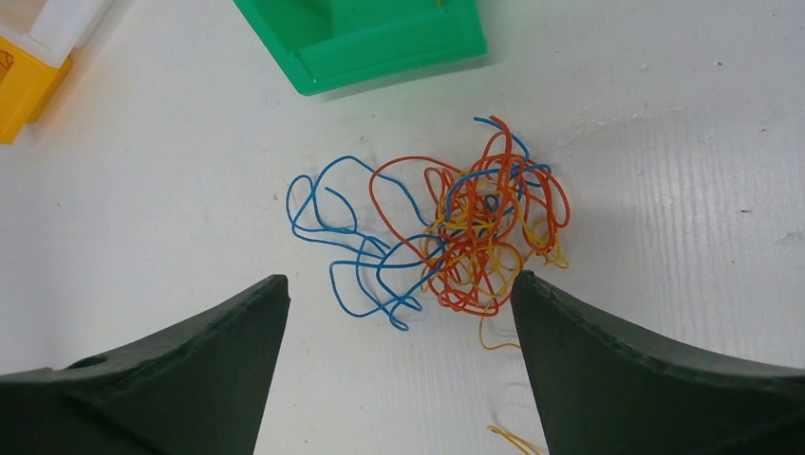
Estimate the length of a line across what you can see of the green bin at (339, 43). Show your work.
Actual span ~ 12.2 cm
Opposite edges: (267, 47), (485, 47)
Span in pixels = 485 - 267 = 218 px
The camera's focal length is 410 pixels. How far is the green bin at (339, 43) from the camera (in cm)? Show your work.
Depth = focal length * actual span / span in pixels = 410 * 12.2 / 218 = 22.9 cm
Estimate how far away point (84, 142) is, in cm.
41.2
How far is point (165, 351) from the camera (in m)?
0.079
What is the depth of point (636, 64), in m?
0.206
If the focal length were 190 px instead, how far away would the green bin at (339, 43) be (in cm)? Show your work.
Depth = focal length * actual span / span in pixels = 190 * 12.2 / 218 = 10.6 cm
